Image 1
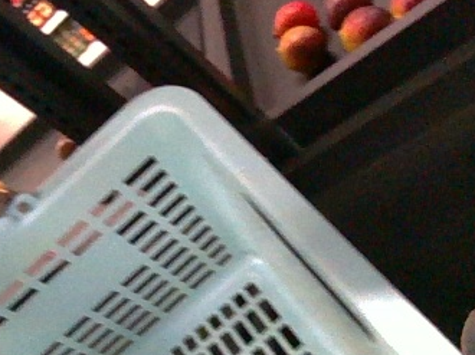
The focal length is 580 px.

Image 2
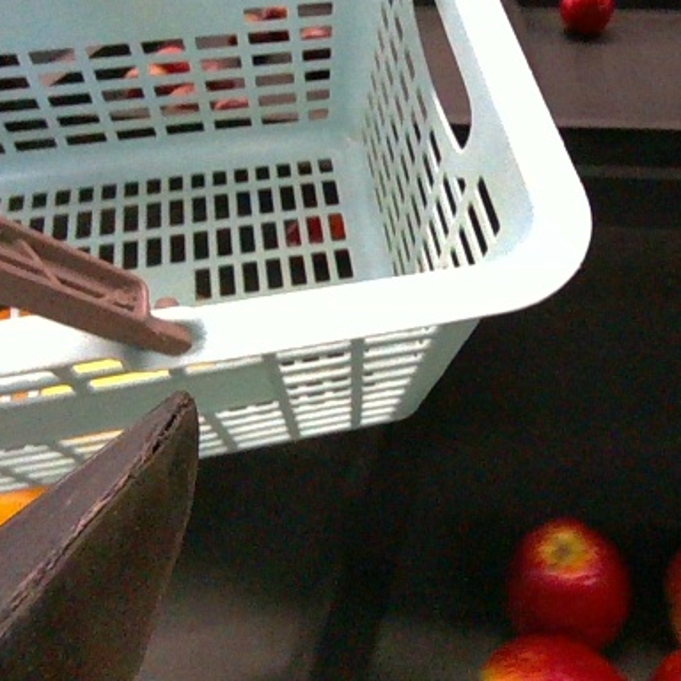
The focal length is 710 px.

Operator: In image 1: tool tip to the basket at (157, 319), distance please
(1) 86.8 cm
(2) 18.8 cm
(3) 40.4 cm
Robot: 3
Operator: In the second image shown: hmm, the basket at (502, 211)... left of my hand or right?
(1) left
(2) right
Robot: 2
